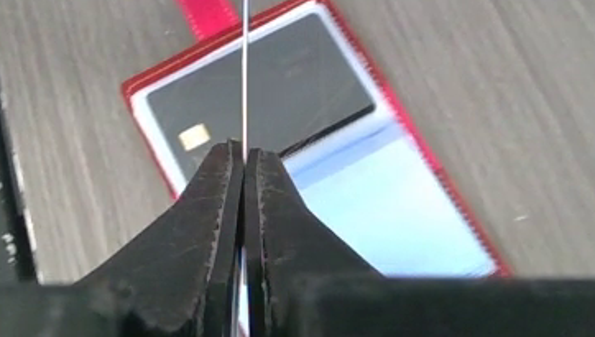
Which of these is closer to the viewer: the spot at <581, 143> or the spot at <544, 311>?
The spot at <544, 311>.

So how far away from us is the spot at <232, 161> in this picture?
Approx. 132 mm.

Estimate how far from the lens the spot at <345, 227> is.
Approx. 289 mm.

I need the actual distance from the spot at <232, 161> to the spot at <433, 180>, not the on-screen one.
Approx. 175 mm.

